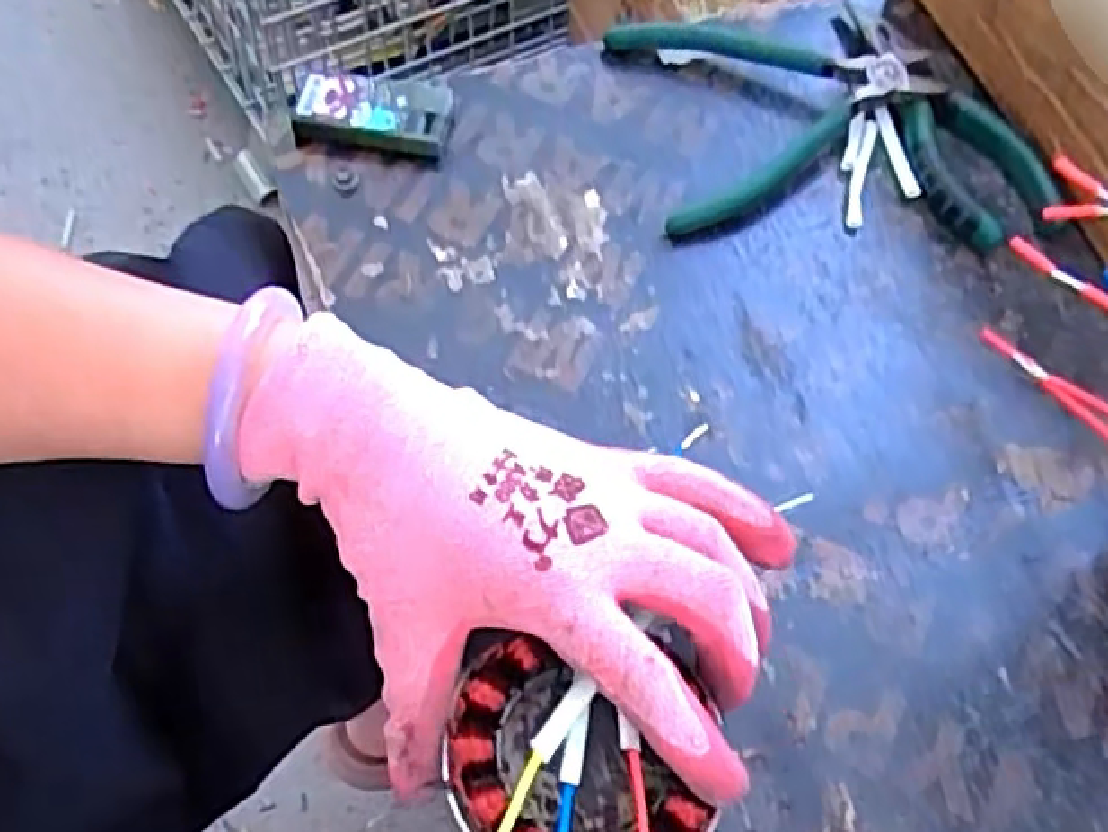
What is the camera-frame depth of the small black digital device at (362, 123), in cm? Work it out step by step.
Opposite edges: (291, 101), (452, 127)
Physical span across the line of sight ≈ 7.4 cm
Span in pixels = √((452 − 291)² + (127 − 101)²) = 163 px
Focal length ≈ 1040 px
Depth = focal length × physical span ÷ span in pixels = 1040 × 7.4 ÷ 163 = 47.2 cm
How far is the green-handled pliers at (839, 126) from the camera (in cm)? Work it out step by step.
Opposite edges: (602, 37), (921, 194)
Physical span across the line of sight ≈ 16.4 cm
Span in pixels = √((921 − 602)² + (194 − 37)²) = 356 px
Depth = focal length × physical span ÷ span in pixels = 1040 × 16.4 ÷ 356 = 47.9 cm
